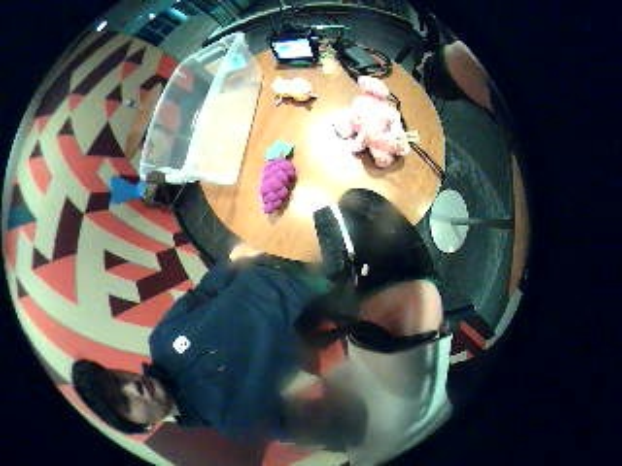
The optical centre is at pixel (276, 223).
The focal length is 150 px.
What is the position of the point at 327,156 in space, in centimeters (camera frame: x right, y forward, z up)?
(11.2, 30.4, 14.6)

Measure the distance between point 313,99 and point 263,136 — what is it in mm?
165

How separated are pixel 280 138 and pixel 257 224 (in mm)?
228

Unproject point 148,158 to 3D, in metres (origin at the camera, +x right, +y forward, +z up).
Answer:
(-0.384, 0.344, 0.196)

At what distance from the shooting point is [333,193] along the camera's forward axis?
0.30m

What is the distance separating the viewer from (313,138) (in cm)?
31.4

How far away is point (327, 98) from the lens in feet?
0.95

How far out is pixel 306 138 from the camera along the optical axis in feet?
1.06

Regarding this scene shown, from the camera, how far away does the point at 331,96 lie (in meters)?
0.28

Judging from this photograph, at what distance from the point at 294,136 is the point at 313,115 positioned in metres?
0.07

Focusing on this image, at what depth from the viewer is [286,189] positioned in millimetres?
315

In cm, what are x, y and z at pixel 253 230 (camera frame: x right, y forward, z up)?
(-5.8, 39.3, -1.9)

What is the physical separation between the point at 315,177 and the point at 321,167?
25mm

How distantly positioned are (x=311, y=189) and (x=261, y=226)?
0.15m

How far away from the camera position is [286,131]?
342mm

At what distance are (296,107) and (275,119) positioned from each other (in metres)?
0.06

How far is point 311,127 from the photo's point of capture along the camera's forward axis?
31.4 centimetres

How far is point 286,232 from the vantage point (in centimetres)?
35.1
